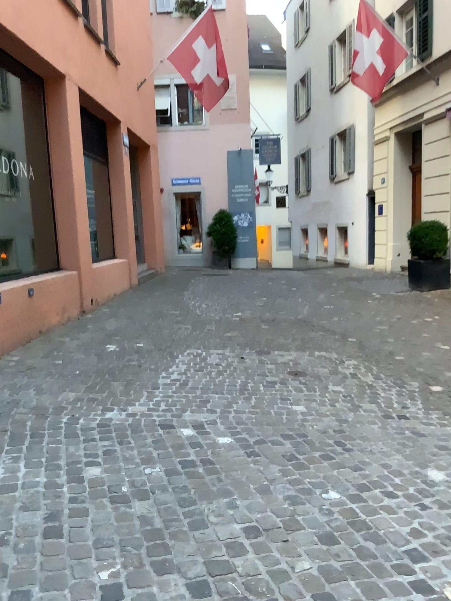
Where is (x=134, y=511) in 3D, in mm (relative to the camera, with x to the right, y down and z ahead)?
(-406, 976, 2242)

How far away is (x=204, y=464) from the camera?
2.75 meters

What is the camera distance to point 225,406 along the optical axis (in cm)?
368

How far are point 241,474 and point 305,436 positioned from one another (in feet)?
2.24

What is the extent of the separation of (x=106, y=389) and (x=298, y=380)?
1631mm

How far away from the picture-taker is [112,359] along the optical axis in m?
4.72

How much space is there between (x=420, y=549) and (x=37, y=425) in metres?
2.26

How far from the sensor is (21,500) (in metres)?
2.27

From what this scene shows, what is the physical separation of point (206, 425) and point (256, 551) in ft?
4.37

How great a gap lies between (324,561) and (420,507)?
705mm

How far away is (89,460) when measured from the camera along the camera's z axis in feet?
8.86

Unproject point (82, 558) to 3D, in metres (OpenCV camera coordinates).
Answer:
(-0.54, 1.01, 1.90)

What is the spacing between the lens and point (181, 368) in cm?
454

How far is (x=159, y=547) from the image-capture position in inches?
79.1

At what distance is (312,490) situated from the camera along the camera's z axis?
2521mm

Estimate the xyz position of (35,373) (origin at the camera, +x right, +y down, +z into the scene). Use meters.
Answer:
(-1.59, 0.67, 4.21)

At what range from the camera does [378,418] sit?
358 centimetres
